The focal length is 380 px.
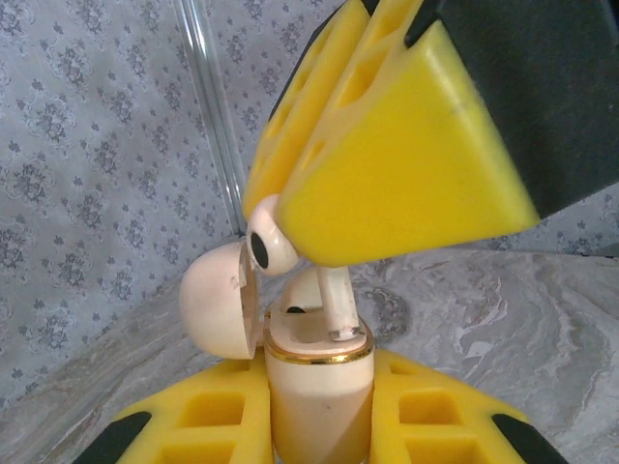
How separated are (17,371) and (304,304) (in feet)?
1.803

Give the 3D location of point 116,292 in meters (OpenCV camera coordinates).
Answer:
(-0.303, 0.096, 0.599)

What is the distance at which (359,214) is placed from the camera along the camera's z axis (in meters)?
0.060

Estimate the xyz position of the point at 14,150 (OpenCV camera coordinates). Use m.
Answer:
(-0.362, -0.101, 0.464)

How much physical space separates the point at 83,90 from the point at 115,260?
0.256m

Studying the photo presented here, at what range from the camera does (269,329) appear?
0.080 meters

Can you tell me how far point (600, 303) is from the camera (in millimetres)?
456

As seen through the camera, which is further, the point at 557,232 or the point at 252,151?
the point at 252,151

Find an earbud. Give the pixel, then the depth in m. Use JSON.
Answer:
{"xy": [331, 295], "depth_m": 0.075}

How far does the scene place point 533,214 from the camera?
0.056 meters

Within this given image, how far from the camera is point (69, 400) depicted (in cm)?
43.4

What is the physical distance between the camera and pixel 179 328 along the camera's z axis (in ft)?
1.748

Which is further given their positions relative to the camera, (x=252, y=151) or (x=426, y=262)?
(x=252, y=151)

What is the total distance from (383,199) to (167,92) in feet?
2.372

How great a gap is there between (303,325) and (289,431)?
0.068ft

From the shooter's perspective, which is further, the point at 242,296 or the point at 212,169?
the point at 212,169

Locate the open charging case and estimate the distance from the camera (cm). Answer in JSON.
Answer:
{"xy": [318, 387], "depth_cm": 7.1}

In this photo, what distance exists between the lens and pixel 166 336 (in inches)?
20.39

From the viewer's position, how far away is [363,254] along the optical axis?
0.064 meters
